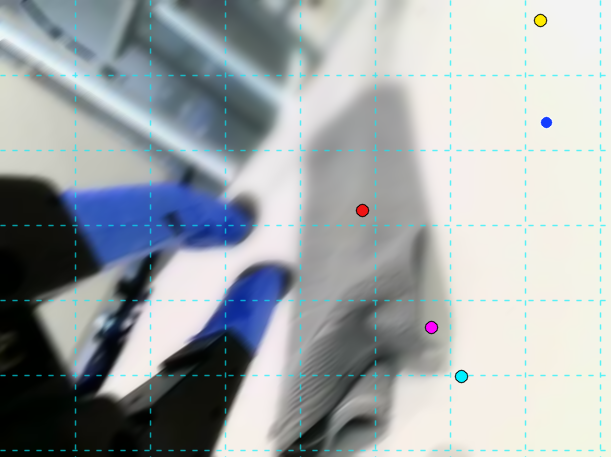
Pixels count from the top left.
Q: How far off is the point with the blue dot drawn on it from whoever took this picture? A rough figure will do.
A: The point with the blue dot drawn on it appears at a camera distance of 8 inches.
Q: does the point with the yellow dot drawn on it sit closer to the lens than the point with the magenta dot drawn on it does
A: no
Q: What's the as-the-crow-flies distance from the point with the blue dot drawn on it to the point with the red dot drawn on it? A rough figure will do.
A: The segment joining the point with the blue dot drawn on it and the point with the red dot drawn on it has a length of 4 inches.
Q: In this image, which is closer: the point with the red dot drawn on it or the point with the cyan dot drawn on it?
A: Of the two, the point with the red dot drawn on it and the point with the cyan dot drawn on it, the one nearest the camera is the point with the cyan dot drawn on it.
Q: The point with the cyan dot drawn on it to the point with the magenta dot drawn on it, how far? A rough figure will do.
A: distance from the point with the cyan dot drawn on it to the point with the magenta dot drawn on it is roughly 1 inch
